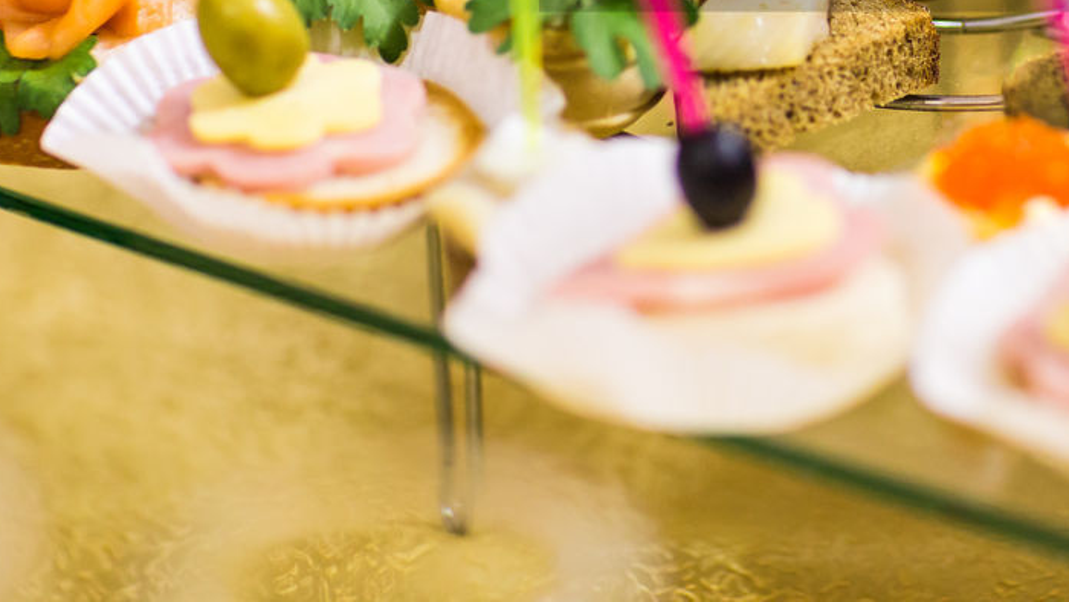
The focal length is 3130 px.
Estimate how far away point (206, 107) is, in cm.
60.2
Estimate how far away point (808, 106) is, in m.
0.63
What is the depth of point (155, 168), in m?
0.59
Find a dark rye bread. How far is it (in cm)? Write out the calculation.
Pixel: (834, 71)
Edge pixels: (721, 121), (932, 23)
Apparent size = √((932 − 721)² + (121 − 23)²) = 233 px
Actual size ≈ 4.7 cm
Depth = focal length × actual size ÷ apparent size = 3130 × 4.7 ÷ 233 = 63.1 cm
